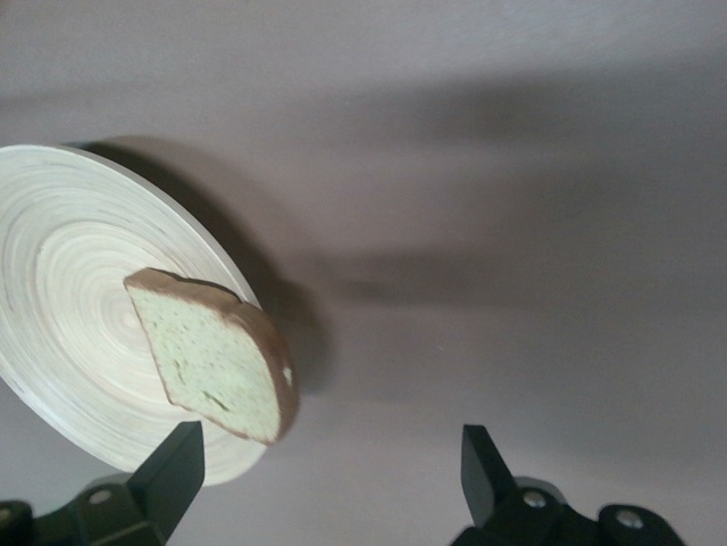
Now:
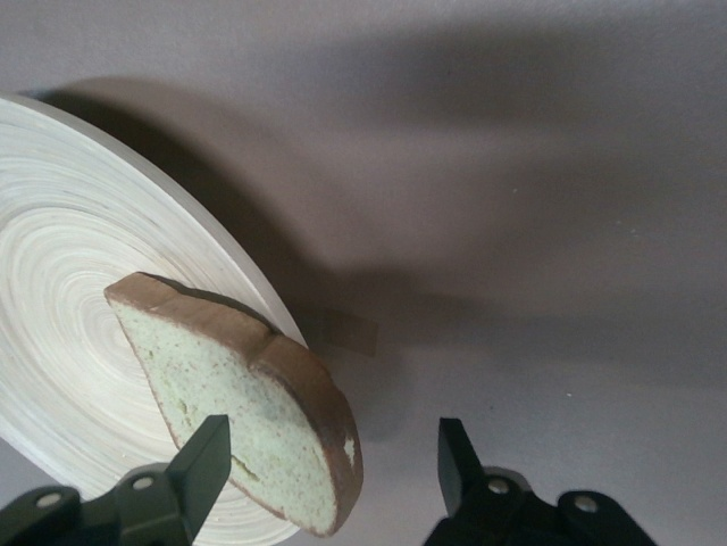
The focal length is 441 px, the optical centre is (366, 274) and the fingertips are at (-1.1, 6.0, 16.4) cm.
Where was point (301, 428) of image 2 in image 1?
[257, 358]
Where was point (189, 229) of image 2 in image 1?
[187, 234]
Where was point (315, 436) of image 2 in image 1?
[265, 363]
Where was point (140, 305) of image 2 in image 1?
[150, 287]
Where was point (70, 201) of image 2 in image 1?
[102, 217]
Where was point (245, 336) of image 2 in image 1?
[223, 302]
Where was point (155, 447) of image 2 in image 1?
[151, 409]
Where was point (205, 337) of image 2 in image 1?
[195, 304]
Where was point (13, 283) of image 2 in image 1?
[48, 279]
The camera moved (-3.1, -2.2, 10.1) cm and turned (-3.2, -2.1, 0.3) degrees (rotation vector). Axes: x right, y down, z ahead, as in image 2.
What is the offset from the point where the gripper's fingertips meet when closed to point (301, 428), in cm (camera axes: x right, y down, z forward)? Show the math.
Match in image 1: (257, 358)
Lens distortion: small
Corrected for the turn = (257, 358) rotated by (3.2, 2.1, -0.3) degrees = (275, 333)
Shift in y = 333 - 428 = -95 px
Pixels from centre = 333 - 274 = 59 px
Depth = (focal length * move down - pixels from centre * move ahead) / shift = (441 * (-2.2) - 59 * 10.1) / (-95) = (-970.2 - 595.9) / (-95) = -1566.1 / (-95) = 16.5 cm
Right of the camera = (x - centre x) * depth / focal length = (301 - 366) * 16.5 / 441 = -2.4 cm
Down from the camera = (y - centre y) * depth / focal length = (428 - 274) * 16.5 / 441 = 5.8 cm
Offset = (right, down, depth) - fingertips = (-2.4, 5.8, 16.5) - (-1.1, 6.0, 16.4) = (-1.3, -0.2, 0.1) cm
Between the fingers? yes
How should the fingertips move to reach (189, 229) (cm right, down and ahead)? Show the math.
Match in image 1: (187, 234)
Lens distortion: small, but the shift is too small to rely on once the turn is undone
Estimated depth: about 18.1 cm
Right of the camera = (x - centre x) * depth / focal length = (189 - 366) * 18.1 / 441 = -7.3 cm
Down from the camera = (y - centre y) * depth / focal length = (229 - 274) * 18.1 / 441 = -1.8 cm
Offset = (right, down, depth) - fingertips = (-7.3, -1.8, 18.1) - (-1.1, 6.0, 16.4) = (-6.2, -7.8, 1.7) cm
Between the fingers? no
